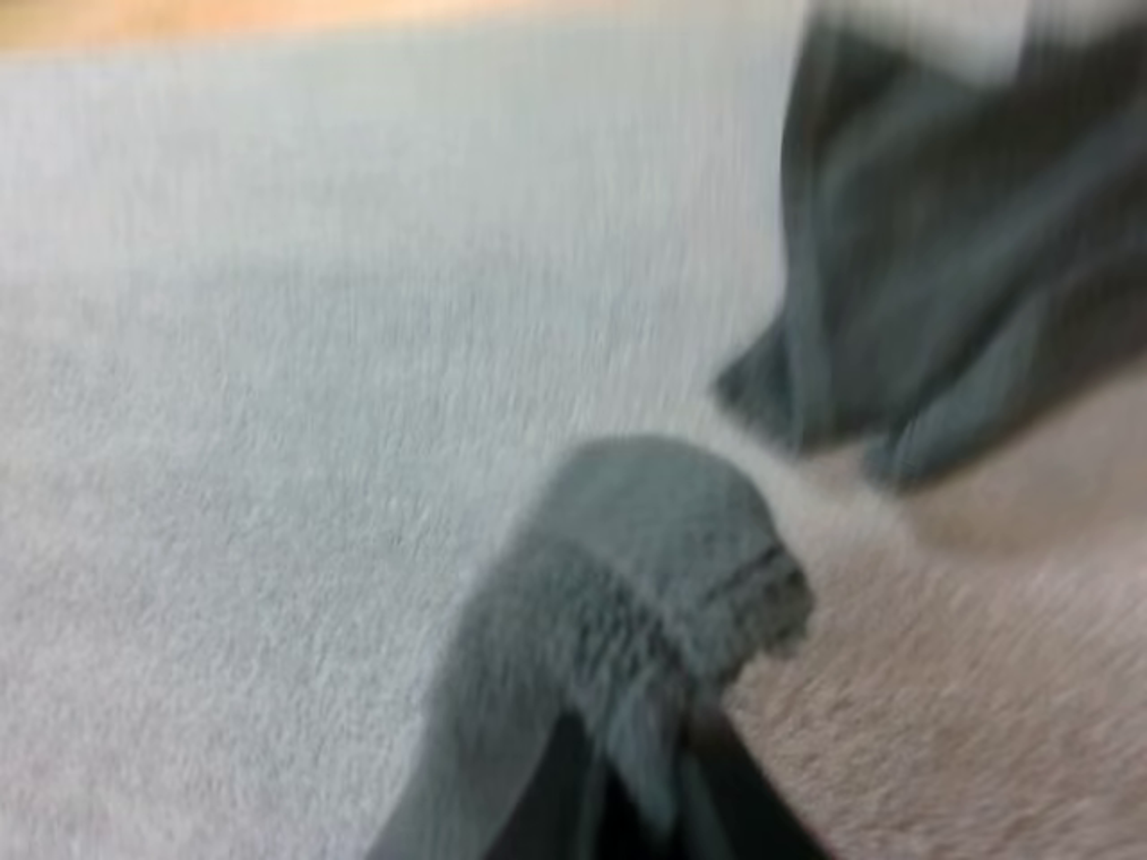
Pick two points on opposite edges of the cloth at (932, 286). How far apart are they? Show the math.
True size ≈ 14.4 cm
Endpoints: (930, 479), (935, 69)
Size in pixels = √((935 - 930)² + (479 - 69)²) = 410 px
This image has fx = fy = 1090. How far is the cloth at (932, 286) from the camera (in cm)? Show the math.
Depth = focal length · true size / size in pixels = 1090 · 14.4 / 410 = 38.3 cm
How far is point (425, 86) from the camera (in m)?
0.50
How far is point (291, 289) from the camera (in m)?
0.47
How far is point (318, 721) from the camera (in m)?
0.39
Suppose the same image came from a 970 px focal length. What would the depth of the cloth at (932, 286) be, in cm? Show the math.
Depth = focal length · true size / size in pixels = 970 · 14.4 / 410 = 34.1 cm
